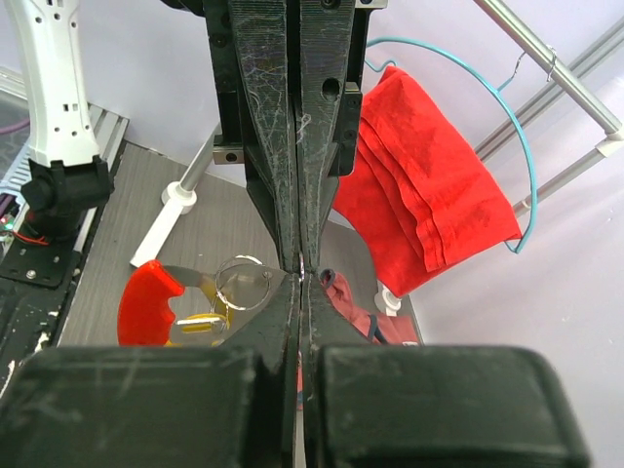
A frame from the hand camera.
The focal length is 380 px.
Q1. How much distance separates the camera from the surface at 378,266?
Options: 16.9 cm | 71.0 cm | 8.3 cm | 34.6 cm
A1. 71.0 cm

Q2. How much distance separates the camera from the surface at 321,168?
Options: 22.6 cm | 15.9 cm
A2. 15.9 cm

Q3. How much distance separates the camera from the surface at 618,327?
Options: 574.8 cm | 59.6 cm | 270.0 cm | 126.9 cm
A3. 59.6 cm

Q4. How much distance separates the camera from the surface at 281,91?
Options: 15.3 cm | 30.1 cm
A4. 15.3 cm

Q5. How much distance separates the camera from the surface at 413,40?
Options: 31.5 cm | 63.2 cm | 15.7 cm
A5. 63.2 cm

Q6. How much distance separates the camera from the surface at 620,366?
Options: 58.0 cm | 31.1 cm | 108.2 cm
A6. 58.0 cm

